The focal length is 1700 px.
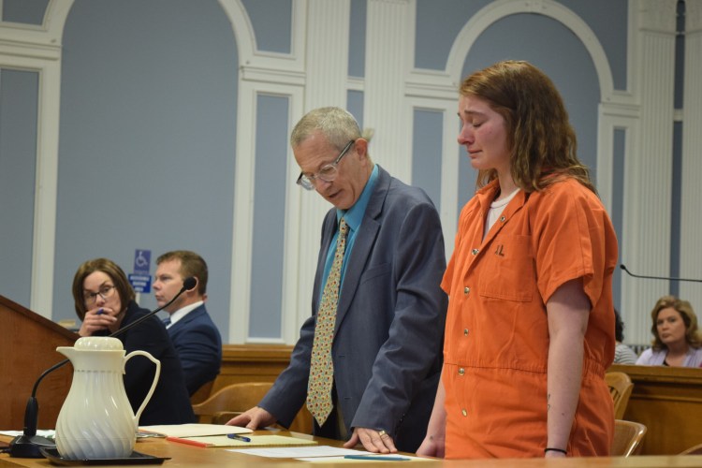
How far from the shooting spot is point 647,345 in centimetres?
1457

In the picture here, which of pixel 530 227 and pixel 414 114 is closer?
pixel 530 227

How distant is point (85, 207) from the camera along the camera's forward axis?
39.9 feet

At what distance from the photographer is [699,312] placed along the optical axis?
47.9ft

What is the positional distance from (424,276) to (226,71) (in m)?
8.83

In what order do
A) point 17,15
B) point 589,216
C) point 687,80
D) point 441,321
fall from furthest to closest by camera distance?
point 687,80, point 17,15, point 441,321, point 589,216

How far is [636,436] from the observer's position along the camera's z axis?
162 inches

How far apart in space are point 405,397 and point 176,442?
22.4 inches

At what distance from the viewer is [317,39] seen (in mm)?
13207

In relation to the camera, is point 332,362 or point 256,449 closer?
point 256,449

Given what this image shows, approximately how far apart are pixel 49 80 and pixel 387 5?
3.06m

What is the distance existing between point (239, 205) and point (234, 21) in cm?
140

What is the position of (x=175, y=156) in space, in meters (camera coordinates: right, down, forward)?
(-1.31, -0.58, 12.63)

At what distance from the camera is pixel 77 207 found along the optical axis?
478 inches

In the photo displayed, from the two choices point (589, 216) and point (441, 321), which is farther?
point (441, 321)

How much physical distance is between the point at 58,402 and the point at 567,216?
95.3 inches

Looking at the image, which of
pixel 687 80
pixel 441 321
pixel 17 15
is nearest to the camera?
pixel 441 321

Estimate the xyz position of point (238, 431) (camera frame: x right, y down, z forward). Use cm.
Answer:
(-28, 49, 417)

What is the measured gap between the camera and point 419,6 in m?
14.1

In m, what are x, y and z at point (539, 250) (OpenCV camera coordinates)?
(0.37, 0.03, 3.29)

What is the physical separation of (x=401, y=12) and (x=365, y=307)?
31.6ft

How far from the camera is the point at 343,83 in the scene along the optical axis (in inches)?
524

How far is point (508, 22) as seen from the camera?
14.6 metres
